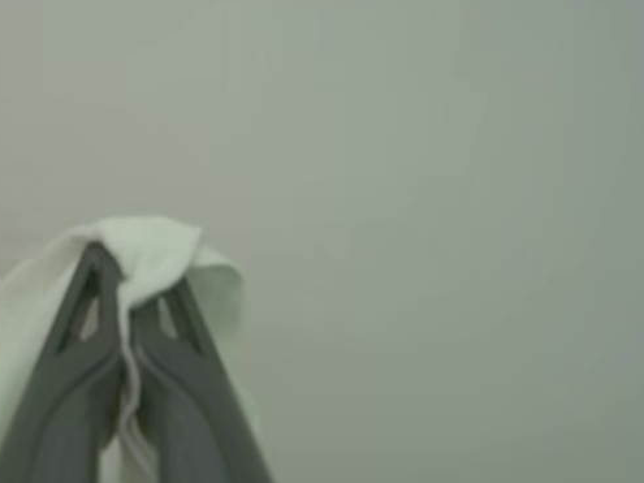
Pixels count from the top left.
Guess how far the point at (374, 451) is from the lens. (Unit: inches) ~13.3 in
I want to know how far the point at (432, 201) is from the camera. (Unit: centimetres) ~29.6 cm
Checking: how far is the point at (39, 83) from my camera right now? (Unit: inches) ~10.6 in
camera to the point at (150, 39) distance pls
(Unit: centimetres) ~26.6 cm
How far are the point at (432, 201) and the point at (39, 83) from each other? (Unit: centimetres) ~18.2 cm
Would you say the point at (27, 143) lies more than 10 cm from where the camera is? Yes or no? yes
